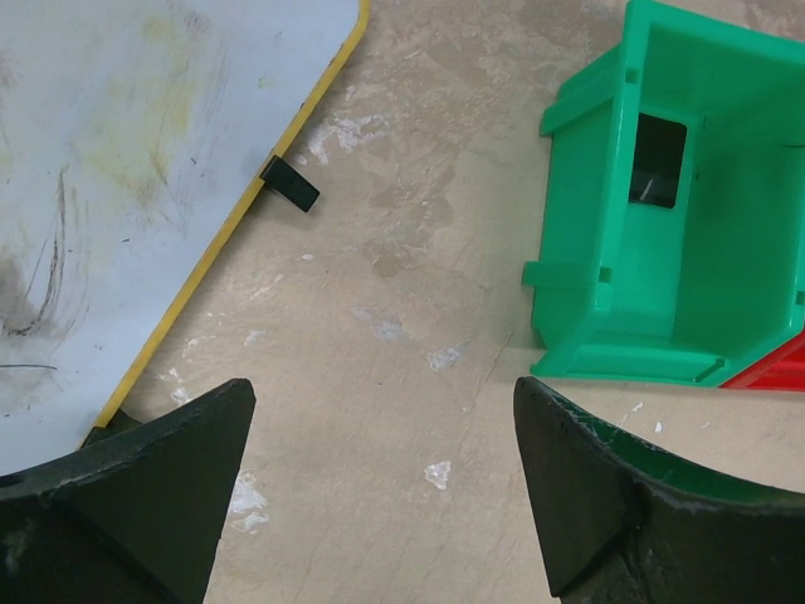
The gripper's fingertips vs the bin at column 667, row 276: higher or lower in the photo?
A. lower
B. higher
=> A
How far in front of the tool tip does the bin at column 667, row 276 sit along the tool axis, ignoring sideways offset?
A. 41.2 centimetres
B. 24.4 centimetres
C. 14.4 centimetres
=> C
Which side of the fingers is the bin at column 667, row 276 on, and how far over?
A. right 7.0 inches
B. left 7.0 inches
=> A
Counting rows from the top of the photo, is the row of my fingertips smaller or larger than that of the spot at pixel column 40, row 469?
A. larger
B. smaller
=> B
